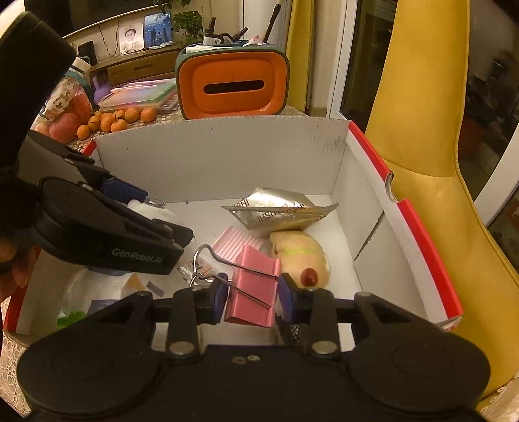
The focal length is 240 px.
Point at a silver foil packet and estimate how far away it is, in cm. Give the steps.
Position in the image: (269, 210)
Endpoints: (277, 230), (282, 189)
Span in pixels = √((282 − 277)² + (230 − 189)²) = 41 px
Physical span ≈ 3.9 cm
Distance from the camera = focal length × physical span / span in pixels = 240 × 3.9 / 41 = 22.8 cm
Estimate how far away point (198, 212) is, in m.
0.280
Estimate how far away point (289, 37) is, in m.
1.087
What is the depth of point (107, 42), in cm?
120.1
